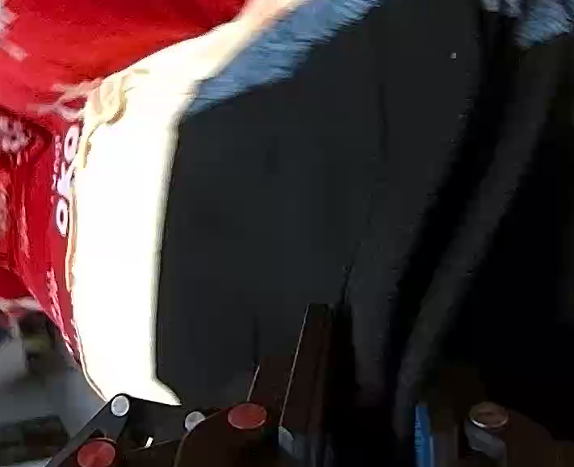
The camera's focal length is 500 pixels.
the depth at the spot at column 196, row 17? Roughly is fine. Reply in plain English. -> From the viewpoint of this photo, the spot at column 196, row 17 is 38cm away.
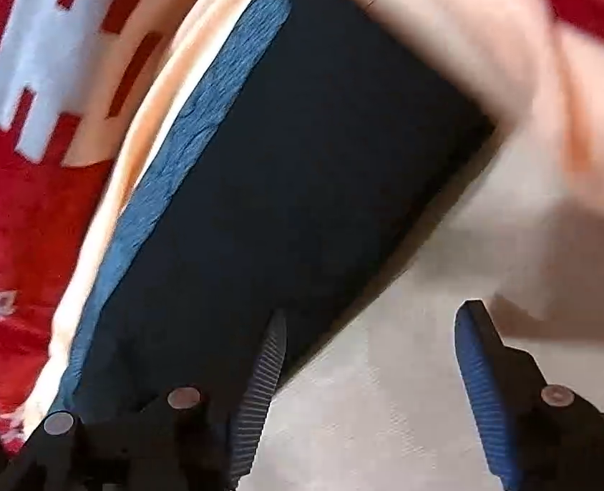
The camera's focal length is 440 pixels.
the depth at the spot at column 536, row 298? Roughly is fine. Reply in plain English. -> From the viewpoint of this photo, the spot at column 536, row 298 is 12cm away.
